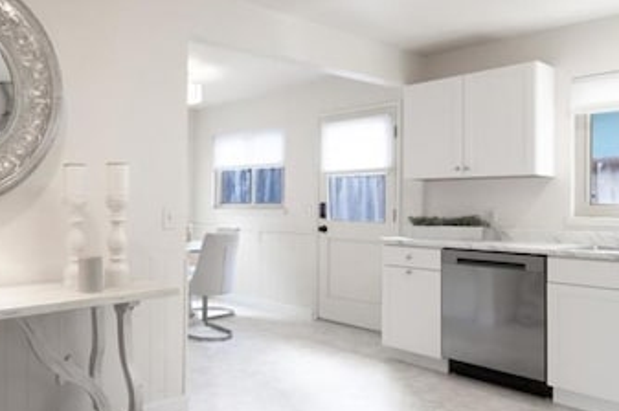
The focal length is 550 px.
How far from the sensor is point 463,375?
365 cm

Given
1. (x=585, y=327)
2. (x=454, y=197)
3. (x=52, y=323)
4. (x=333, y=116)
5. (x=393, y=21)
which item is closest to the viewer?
(x=52, y=323)

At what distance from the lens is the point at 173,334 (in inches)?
117

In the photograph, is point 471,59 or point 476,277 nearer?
point 476,277

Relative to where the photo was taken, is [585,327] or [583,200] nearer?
[585,327]

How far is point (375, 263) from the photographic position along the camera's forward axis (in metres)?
4.97

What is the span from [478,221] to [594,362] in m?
1.27

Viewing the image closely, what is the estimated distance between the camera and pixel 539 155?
362 cm

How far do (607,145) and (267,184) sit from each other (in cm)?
345

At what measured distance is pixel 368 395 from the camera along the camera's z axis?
3.29 meters

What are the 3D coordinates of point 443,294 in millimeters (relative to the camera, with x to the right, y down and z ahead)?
(891, 592, 3686)

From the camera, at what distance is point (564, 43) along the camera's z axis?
3.73m

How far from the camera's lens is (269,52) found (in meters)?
3.41

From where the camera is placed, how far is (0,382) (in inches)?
93.5

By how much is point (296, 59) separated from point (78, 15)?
4.73 feet

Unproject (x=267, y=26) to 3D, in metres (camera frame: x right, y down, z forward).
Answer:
(-0.27, -1.12, 3.40)

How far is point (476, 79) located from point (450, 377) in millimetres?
2040

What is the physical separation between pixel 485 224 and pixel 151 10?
2.74 metres

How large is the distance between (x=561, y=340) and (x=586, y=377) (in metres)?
0.22

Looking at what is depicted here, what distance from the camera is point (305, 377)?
11.9ft

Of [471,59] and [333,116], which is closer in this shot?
[471,59]

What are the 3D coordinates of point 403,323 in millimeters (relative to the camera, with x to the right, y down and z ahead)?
(661, 838, 3917)

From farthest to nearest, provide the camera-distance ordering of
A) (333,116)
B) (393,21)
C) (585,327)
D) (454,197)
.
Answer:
1. (333,116)
2. (454,197)
3. (393,21)
4. (585,327)
